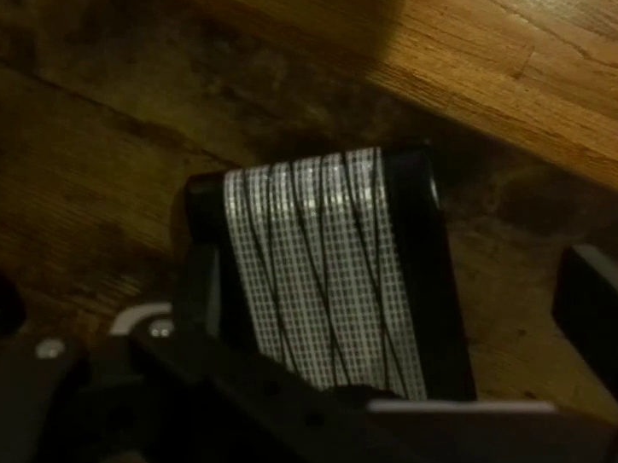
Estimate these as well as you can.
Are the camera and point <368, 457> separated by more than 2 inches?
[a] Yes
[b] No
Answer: [a] Yes
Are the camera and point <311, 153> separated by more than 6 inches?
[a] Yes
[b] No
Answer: [a] Yes
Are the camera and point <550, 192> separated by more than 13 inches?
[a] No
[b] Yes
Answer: [a] No
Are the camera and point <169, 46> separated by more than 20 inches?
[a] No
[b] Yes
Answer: [a] No
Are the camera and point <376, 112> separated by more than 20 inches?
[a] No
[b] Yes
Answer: [a] No
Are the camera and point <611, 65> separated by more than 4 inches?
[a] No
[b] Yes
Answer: [b] Yes
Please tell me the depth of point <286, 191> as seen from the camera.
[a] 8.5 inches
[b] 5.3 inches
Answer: [a] 8.5 inches
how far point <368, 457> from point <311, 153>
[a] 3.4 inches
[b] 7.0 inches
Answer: [b] 7.0 inches
